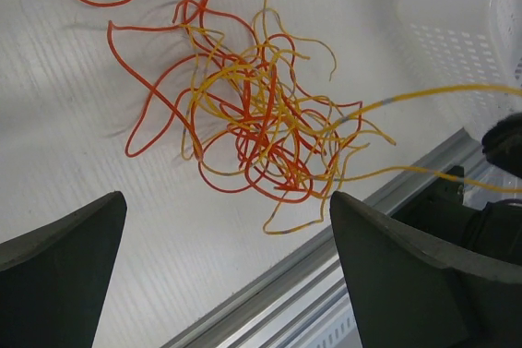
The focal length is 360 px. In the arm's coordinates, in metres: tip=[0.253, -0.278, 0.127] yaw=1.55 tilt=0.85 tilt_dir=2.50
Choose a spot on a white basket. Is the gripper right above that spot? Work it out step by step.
White basket: at (460, 6)
Spot straight below the gripper: (117, 153)
Error right in the image ≈ 0.256 m
Error up in the image ≈ 0.107 m
Image right, in the arm's axes = (cos(yaw), sin(yaw)) = (cos(1.55), sin(1.55)) = (0.021, 1.000)
Image up, in the arm's axes = (-sin(yaw), cos(yaw)) = (-1.000, 0.021)
Move = error right × image right + error up × image up = 0.256 × (0.021, 1.000) + 0.107 × (-1.000, 0.021) = (-0.102, 0.258) m
Goal = tip + move = (0.253, -0.278) + (-0.102, 0.258) = (0.151, -0.020) m
Distance to move = √((-0.102)² + 0.258²) = 0.277 m
Lined up (within 0.02 m)? 0.277 ≥ 0.02, so no
